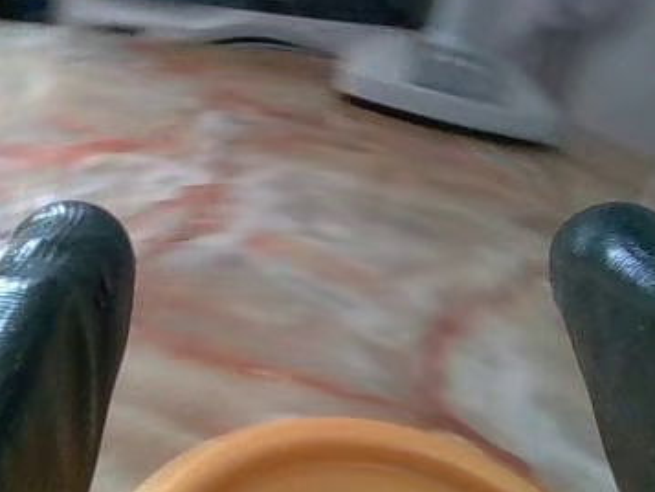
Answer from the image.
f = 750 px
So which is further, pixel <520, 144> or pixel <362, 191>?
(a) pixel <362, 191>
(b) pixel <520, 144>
b
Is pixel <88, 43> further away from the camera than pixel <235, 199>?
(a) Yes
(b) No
a
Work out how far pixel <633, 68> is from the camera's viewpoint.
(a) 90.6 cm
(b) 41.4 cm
a
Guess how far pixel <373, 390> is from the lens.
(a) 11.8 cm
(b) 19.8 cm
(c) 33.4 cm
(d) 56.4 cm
c
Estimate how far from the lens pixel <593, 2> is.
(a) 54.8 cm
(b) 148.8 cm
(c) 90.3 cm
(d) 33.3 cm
c
